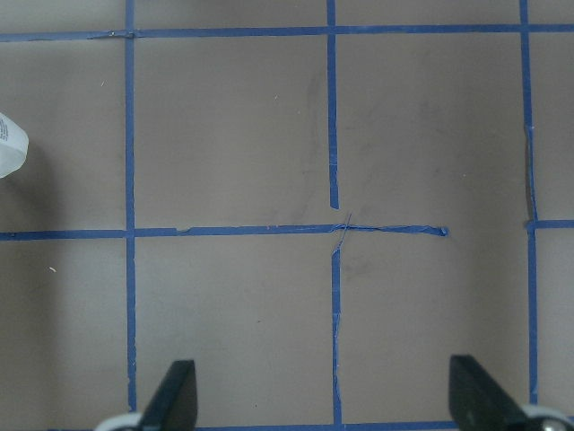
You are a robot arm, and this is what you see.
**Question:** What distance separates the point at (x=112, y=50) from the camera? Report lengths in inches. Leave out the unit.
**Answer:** 19.6

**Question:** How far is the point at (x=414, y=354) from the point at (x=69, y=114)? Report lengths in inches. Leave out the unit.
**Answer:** 19.8

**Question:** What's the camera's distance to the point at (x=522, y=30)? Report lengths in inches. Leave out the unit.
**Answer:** 19.8

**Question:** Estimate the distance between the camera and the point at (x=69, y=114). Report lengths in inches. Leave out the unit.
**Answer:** 19.6

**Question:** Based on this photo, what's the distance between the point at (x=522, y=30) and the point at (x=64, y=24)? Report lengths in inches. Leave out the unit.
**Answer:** 21.8

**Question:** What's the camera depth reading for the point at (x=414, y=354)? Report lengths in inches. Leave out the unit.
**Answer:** 19.7

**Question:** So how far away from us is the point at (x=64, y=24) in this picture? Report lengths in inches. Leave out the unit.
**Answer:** 19.6

